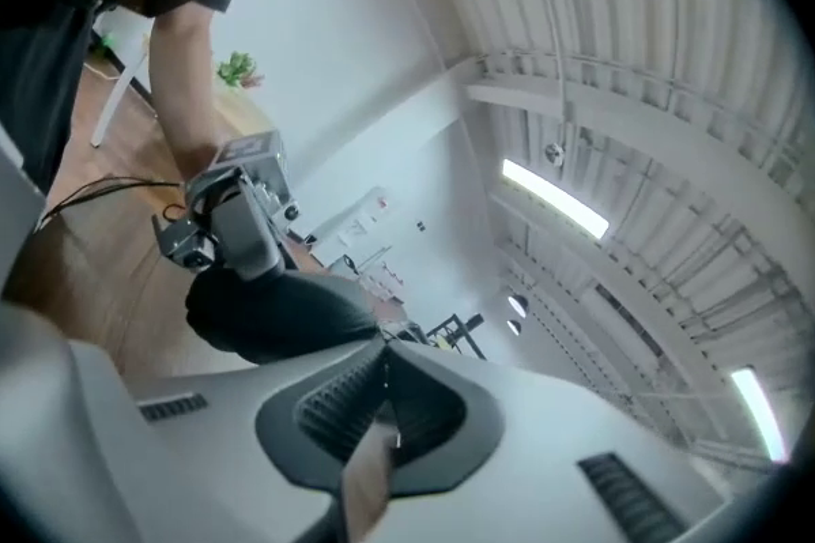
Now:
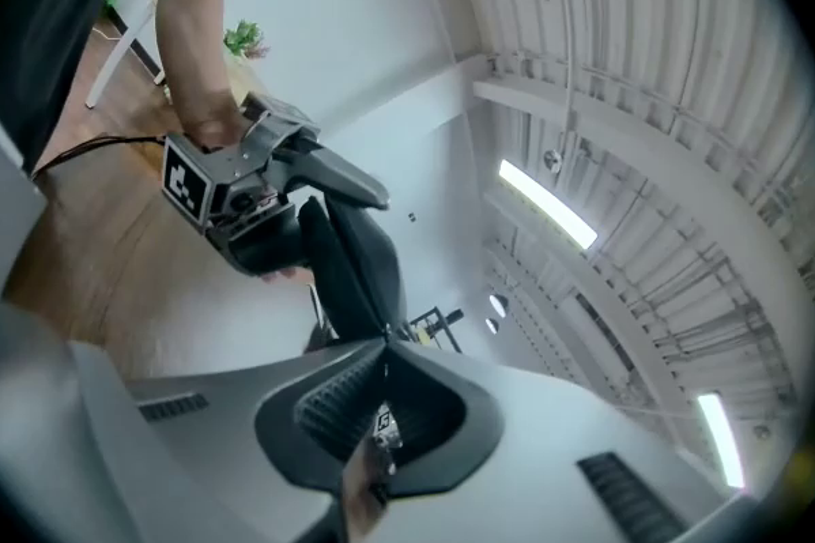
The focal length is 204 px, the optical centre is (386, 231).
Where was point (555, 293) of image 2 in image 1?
[574, 286]
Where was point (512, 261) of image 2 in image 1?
[527, 260]
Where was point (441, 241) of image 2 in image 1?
[452, 247]
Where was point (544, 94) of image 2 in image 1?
[537, 88]
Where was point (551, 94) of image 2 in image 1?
[544, 87]
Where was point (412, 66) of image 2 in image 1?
[404, 77]
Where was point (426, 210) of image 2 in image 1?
[434, 217]
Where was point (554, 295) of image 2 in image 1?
[573, 289]
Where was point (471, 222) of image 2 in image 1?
[480, 225]
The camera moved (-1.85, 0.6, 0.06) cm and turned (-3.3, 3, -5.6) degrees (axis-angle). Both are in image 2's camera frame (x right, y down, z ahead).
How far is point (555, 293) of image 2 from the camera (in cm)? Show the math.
Same point in image 1: (574, 286)
Lens distortion: too large to triangulate
Depth ≈ 312.3 cm
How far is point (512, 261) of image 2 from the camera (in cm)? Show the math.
Same point in image 1: (527, 260)
Lens distortion: too large to triangulate
Depth ≈ 422.7 cm
